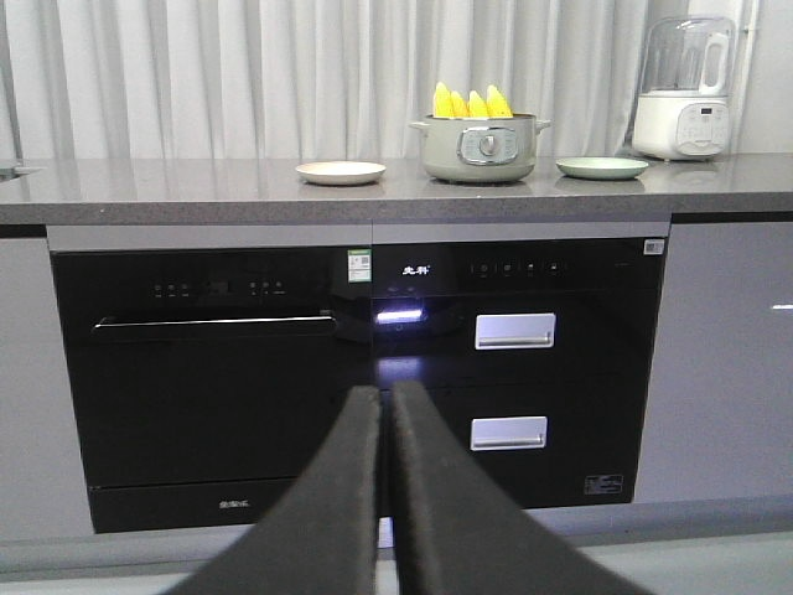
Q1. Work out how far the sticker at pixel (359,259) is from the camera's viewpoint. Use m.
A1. About 1.165 meters.

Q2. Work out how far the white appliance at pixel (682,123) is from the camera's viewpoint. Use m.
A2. About 1.553 meters.

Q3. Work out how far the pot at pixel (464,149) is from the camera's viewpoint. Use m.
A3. About 1.217 meters.

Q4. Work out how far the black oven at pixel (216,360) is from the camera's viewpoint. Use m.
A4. About 1.192 meters.

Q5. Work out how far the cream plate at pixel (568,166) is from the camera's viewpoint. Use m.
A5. About 1.342 meters.

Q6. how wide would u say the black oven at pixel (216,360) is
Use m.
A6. Probably around 0.527 meters.

